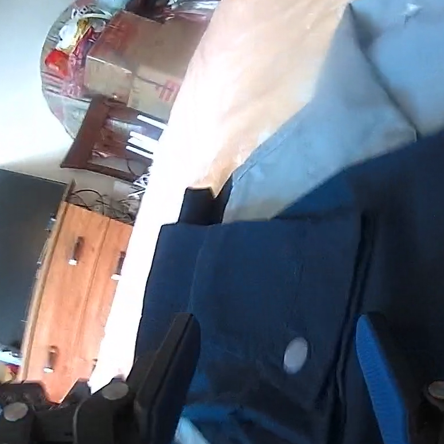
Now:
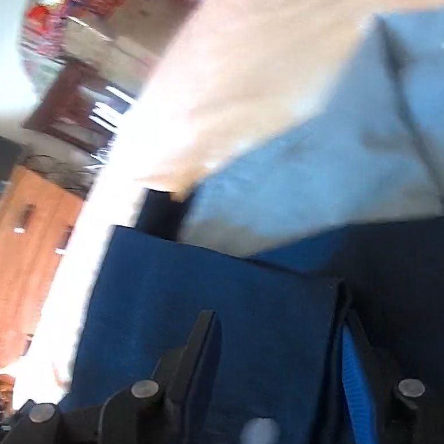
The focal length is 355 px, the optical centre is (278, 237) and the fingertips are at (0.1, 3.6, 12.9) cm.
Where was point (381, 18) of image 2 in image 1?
[351, 6]
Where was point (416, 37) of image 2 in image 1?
[379, 13]
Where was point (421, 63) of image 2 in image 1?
[385, 34]
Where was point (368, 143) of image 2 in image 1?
[353, 106]
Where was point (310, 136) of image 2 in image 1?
[309, 113]
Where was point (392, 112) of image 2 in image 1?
[367, 77]
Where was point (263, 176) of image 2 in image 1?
[280, 155]
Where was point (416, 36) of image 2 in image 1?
[379, 12]
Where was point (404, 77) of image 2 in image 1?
[373, 49]
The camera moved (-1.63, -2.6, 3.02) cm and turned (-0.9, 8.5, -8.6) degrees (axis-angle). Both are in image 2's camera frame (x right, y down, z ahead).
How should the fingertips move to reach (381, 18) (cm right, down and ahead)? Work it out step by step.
In image 1: (351, 6)
Lens distortion: too large to triangulate
Estimated depth ~ 17.0 cm
Right of the camera ~ 5.9 cm
Down from the camera ~ -12.6 cm
Offset = (right, down, depth) - fingertips = (5.9, -12.6, 17.0) - (0.1, 3.6, 12.9) = (5.8, -16.2, 4.1) cm
If I closed now, would that point be between the fingertips? no
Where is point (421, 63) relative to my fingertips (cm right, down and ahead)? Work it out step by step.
In image 1: (385, 34)
Lens distortion: large, but it mostly cancels out here
Without the rotation = (385, 34) rotated by (0.9, -8.5, 8.6) degrees = (359, 49)
Disparity in x = 359 - 421 = -62 px
Pixels from centre = 359 - 278 = 81 px
Depth = (focal length * move right - pixels from centre * move ahead) / disparity = (355 * (-1.63) - 81 * 3.02) / (-62) = (-578.65 - 244.62) / (-62) = -823.27 / (-62) = 13.3 cm
Right of the camera ~ 6.3 cm
Down from the camera ~ -7.6 cm
Offset = (right, down, depth) - fingertips = (6.3, -7.6, 13.3) - (0.1, 3.6, 12.9) = (6.2, -11.2, 0.4) cm
If I closed now, would that point be between the fingertips? no
